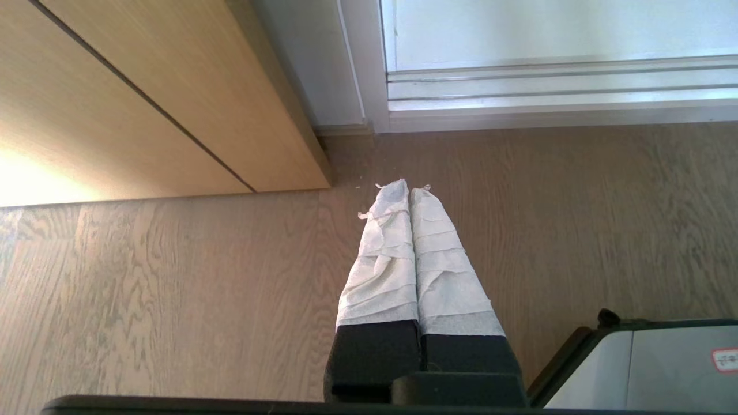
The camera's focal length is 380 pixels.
[request] is the wood floor at (172,288) behind pixel (590,369) depth-wise
(a) No
(b) Yes
[reply] (b)
[request] How far does pixel (368,184) lie from the point of view of this shot?
(a) 16.0 inches
(b) 30.8 inches
[reply] (b)
[request] distance camera pixel (629,282)
(a) 27.0 inches
(b) 56.0 inches
[reply] (a)
